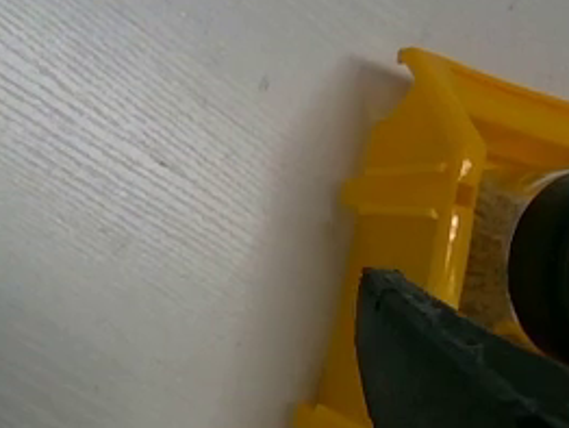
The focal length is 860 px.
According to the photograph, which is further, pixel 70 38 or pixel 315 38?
pixel 315 38

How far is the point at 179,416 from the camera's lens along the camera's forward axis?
0.322 metres

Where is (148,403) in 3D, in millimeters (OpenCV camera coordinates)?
(-51, 70, 316)

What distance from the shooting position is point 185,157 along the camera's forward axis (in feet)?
1.051

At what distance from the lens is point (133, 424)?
1.031 feet

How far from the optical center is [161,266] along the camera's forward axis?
0.317 m

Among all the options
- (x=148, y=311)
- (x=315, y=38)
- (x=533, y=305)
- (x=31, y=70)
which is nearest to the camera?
(x=533, y=305)

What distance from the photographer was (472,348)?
0.356 ft

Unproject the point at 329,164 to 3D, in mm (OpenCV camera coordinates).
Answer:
(17, -20, 346)

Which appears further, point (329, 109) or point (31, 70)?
point (329, 109)

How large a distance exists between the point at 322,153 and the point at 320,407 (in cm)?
9.8

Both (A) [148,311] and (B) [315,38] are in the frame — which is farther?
(B) [315,38]

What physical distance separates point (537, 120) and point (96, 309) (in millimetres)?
180

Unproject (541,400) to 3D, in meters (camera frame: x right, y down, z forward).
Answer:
(0.026, 0.019, 0.092)

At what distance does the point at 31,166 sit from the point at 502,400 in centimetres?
23.4

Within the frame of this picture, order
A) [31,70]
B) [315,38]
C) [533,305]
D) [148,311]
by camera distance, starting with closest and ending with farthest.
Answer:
1. [533,305]
2. [31,70]
3. [148,311]
4. [315,38]

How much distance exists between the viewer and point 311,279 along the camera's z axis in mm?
344

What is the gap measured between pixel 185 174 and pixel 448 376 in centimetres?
22.3

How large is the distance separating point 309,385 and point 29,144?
0.145m

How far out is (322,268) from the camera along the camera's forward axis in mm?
346

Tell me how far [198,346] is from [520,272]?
4.74 inches

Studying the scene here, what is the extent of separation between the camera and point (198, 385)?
0.325 meters

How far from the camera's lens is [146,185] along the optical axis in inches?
12.37
